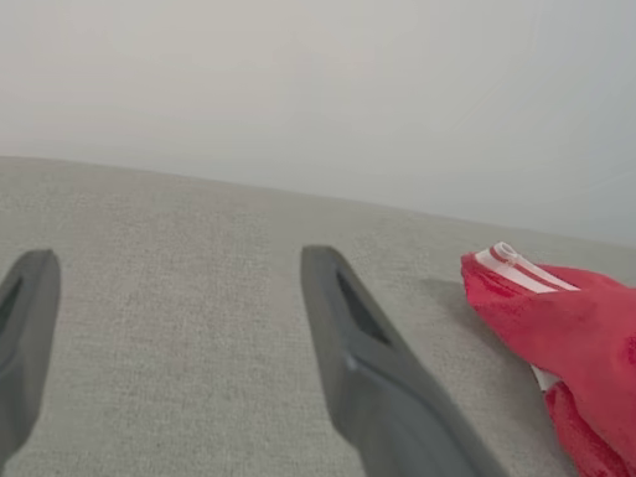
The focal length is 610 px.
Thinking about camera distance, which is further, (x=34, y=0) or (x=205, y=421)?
(x=34, y=0)

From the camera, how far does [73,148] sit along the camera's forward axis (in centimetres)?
62.4

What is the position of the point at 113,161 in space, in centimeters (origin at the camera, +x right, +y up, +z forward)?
(-22.4, 8.2, 63.8)

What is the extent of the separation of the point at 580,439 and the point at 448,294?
0.116 meters

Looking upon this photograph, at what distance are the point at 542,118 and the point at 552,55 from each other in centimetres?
6.9

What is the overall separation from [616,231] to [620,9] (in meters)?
0.267

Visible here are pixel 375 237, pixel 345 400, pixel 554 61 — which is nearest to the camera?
pixel 345 400

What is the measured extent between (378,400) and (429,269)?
368 millimetres

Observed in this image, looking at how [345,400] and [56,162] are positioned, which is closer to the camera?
[345,400]

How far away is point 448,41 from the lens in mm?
614

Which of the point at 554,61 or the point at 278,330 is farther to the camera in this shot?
the point at 554,61

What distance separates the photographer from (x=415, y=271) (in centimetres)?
44.0

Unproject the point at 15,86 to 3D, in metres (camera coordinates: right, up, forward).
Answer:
(-0.313, 0.157, 0.576)

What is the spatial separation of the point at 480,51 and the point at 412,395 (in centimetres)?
59.9

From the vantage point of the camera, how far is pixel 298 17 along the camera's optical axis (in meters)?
0.574

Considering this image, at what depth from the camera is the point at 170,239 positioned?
16.29 inches

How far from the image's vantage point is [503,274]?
1.299ft

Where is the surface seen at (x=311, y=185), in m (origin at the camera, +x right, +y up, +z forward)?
(-0.009, 0.059, 0.685)

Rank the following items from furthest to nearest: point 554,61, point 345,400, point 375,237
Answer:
point 554,61
point 375,237
point 345,400

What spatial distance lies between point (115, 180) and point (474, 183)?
412 mm

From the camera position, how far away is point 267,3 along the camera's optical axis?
0.560 m

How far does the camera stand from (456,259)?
1.513 ft

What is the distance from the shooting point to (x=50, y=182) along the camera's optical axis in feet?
1.484
